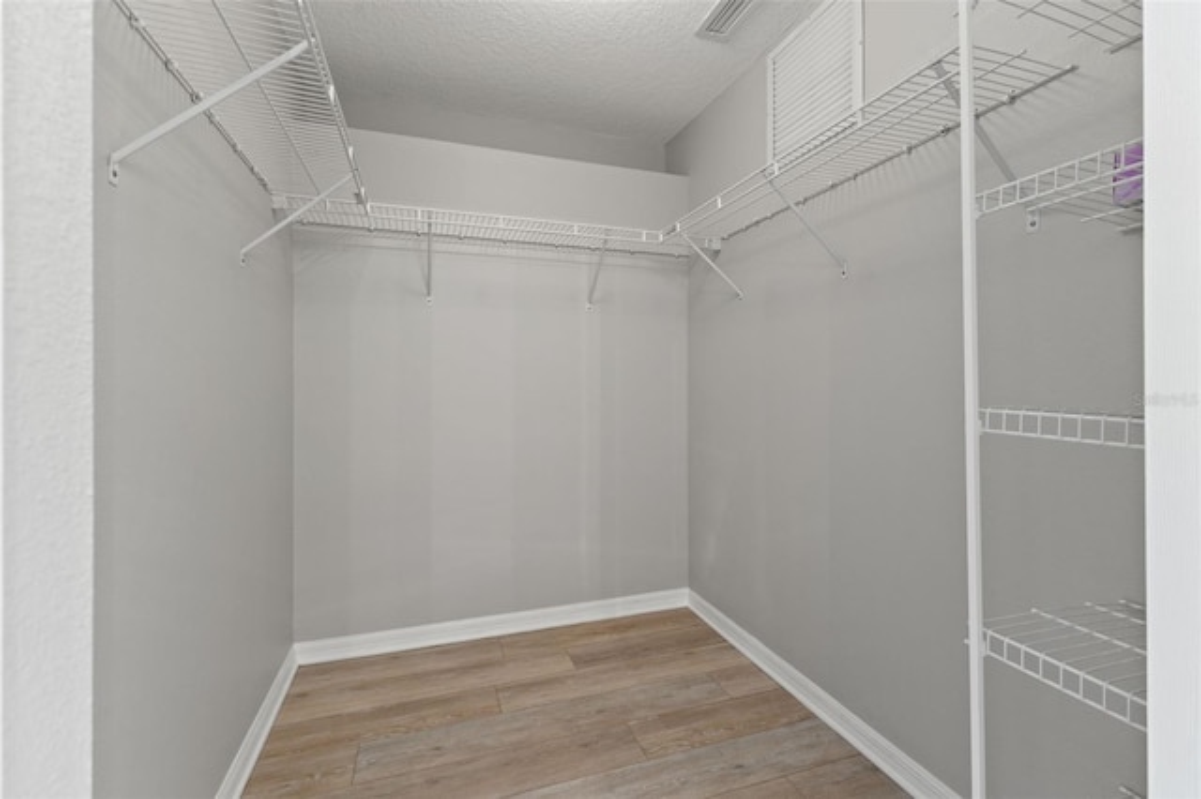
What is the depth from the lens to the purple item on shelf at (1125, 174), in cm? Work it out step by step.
Edge pixels: (1127, 144), (1126, 207)
True size parallel to the image plane ≈ 11.3 cm
Size in the image = √((1127 − 1126)² + (207 − 144)²) = 63 px
Focal length ≈ 530 px
Depth = focal length × true size / size in the image = 530 × 11.3 / 63 = 95.1 cm
